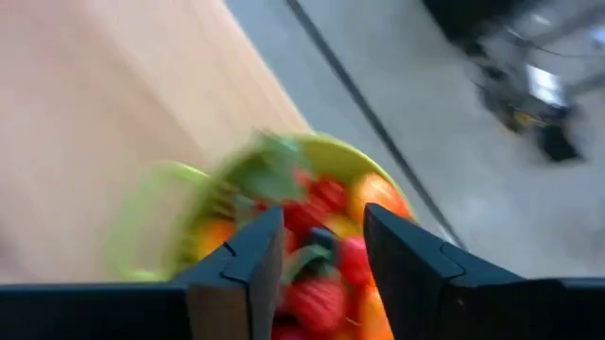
Query: Does the camera see the lime-green round bowl at (x=210, y=200) from a shorter distance than the spot at pixel (x=29, y=72)?
Result: Yes.
Query: i need the depth for the spot at pixel (x=556, y=88)
[feet]
Result: 8.6
Query: Under 13 feet from the camera, the spot at pixel (x=539, y=150)?
Result: Yes.
Query: How far does the spot at pixel (x=116, y=151) lie from the point of view of this shot in feet?
Result: 0.6
Query: Estimate the distance that separates the lime-green round bowl at (x=210, y=200) and the spot at pixel (x=539, y=150). [feet]
Result: 10.5
